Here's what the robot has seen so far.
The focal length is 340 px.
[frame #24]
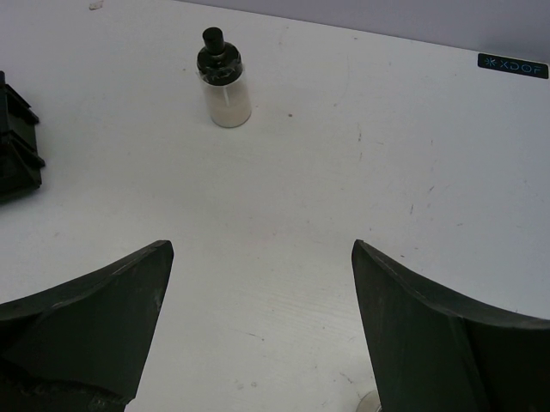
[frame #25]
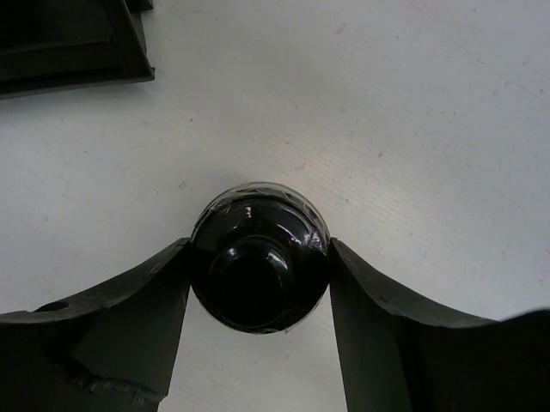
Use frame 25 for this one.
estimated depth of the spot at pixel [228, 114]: 228 millimeters
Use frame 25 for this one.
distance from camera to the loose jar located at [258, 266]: 115 millimeters
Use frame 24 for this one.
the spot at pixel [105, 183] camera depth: 488 millimeters
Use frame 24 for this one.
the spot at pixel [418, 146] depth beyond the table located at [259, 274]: 70 millimeters
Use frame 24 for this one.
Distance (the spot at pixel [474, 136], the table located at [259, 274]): 378 millimeters
